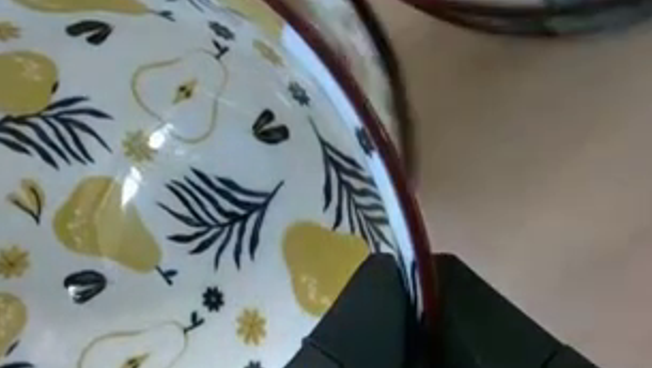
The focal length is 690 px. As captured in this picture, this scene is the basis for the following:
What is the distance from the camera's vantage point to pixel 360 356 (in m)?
0.07

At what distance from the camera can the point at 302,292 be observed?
14.5 cm

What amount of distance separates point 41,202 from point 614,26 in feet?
0.50

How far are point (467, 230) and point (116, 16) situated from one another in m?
0.12

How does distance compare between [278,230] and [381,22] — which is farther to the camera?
[381,22]

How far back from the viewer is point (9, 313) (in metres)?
0.15

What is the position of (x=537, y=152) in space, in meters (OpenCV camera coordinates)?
(0.062, -0.009, 0.200)

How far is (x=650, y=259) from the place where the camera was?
0.761 feet

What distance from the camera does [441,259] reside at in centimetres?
10.3

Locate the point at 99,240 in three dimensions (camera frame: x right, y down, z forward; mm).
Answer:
(-50, 12, 155)

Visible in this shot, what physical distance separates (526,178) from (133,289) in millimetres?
114

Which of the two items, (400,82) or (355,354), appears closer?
(355,354)

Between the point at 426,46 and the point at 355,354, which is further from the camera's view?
the point at 426,46

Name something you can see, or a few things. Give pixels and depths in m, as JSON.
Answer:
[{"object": "pear bowl", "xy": [101, 189], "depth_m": 0.154}]

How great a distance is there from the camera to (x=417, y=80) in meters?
0.21

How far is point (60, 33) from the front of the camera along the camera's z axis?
0.441ft

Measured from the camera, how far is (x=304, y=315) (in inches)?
5.71
